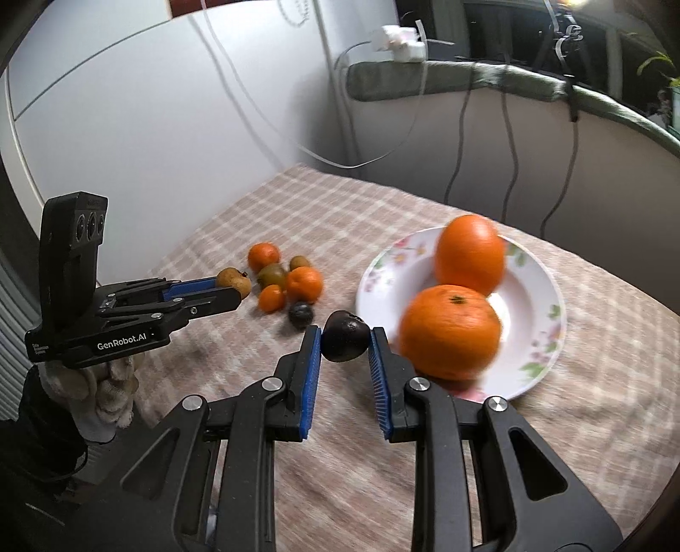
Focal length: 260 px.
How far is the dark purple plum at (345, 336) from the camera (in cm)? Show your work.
Physical span ≈ 2.5 cm
Endpoints: (339, 363), (352, 313)
Span in the image = √((352 − 339)² + (363 − 313)²) = 52 px
Depth = focal length × physical span / span in the image = 260 × 2.5 / 52 = 12.5 cm
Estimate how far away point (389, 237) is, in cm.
31.2
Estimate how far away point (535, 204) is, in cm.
34.3
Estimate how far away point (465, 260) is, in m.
0.185
